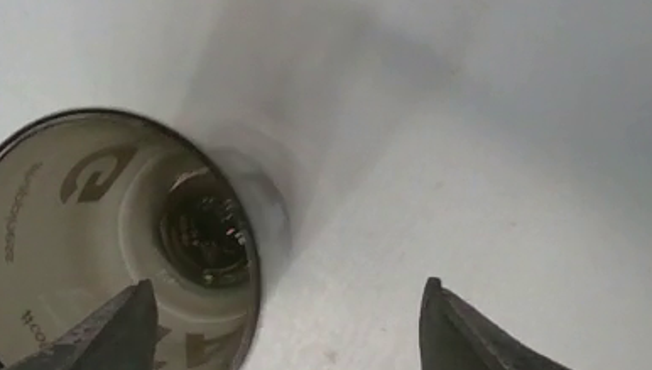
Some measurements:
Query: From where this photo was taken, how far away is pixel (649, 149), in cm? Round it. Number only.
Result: 25
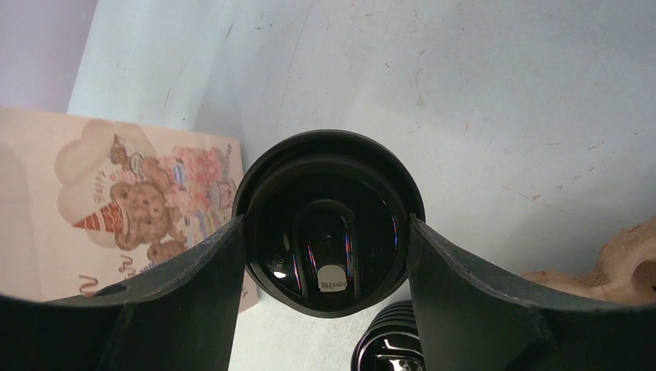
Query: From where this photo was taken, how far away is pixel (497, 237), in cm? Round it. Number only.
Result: 31
